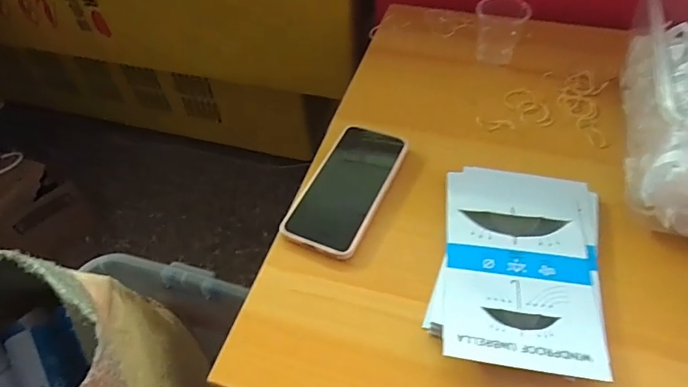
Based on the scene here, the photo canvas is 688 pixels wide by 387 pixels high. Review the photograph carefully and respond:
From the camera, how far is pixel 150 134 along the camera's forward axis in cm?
148.3

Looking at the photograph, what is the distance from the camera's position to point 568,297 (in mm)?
380

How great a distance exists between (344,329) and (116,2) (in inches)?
35.44

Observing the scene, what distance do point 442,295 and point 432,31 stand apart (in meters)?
0.416

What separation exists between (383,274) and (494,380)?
0.406 ft

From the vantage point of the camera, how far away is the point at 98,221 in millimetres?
1180

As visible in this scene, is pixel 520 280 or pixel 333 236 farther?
pixel 333 236

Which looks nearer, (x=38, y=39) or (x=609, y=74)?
(x=609, y=74)

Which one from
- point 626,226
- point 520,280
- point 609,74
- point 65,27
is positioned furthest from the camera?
point 65,27

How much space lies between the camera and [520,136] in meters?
0.518

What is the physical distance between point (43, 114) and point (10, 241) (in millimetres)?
703

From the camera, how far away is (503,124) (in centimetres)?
52.8

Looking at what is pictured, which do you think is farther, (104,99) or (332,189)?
(104,99)

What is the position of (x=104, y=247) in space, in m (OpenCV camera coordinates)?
(-0.616, 0.139, 1.195)

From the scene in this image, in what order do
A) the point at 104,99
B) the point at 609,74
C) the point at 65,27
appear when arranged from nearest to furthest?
the point at 609,74 < the point at 65,27 < the point at 104,99

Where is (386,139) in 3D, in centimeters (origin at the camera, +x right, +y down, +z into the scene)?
(4.7, -5.9, 50.9)

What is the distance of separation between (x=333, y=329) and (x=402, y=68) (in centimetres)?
35.8

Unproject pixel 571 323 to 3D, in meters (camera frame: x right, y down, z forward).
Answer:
(0.180, 0.103, 0.367)

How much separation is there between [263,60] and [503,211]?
74.4 centimetres

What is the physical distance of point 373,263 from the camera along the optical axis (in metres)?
0.425

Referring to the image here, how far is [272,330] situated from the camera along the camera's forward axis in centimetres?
38.9

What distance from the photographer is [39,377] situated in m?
0.438

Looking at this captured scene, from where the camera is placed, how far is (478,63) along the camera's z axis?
611 mm
